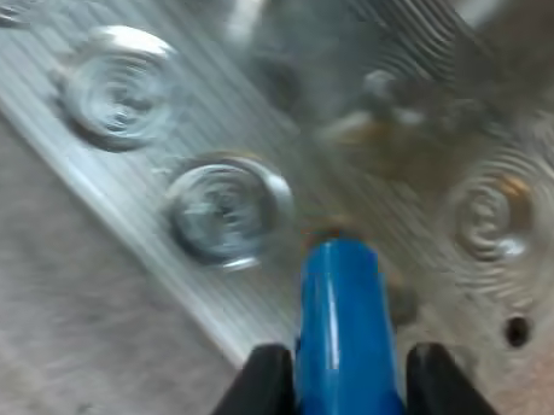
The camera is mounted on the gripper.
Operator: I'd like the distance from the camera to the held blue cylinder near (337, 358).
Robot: 0.116 m
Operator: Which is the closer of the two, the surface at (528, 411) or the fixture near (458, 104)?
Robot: the fixture near (458, 104)
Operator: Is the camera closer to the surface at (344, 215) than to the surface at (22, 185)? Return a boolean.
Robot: true
